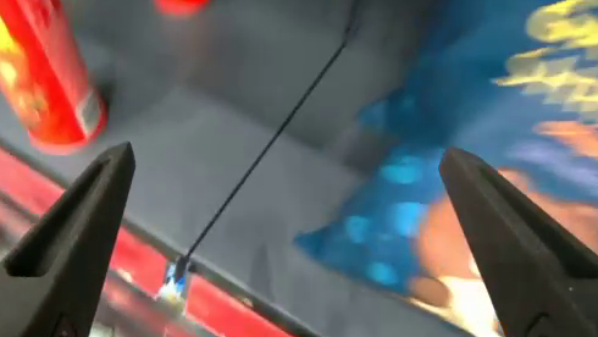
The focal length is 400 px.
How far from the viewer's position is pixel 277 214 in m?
0.308

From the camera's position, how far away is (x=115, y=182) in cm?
10.1

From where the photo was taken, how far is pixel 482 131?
21.5cm

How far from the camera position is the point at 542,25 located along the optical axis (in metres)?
0.212

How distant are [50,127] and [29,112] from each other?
18 mm

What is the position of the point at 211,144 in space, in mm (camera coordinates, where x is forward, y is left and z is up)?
(332, 74, 20)

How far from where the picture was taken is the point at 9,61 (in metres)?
0.236

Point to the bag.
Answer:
(508, 170)

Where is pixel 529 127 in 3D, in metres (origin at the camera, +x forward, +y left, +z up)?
(0.206, -0.112, 0.020)

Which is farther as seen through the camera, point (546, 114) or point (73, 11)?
point (73, 11)

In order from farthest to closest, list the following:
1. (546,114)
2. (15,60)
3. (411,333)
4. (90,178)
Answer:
1. (411,333)
2. (15,60)
3. (546,114)
4. (90,178)

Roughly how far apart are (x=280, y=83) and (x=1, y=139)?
9.64 inches

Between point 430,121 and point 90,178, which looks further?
point 430,121

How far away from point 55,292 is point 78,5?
0.420 meters

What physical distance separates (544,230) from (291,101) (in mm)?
291

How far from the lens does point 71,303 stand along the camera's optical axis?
7.5cm

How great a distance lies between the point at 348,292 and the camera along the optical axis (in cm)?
28.3

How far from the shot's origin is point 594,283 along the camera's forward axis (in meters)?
0.079
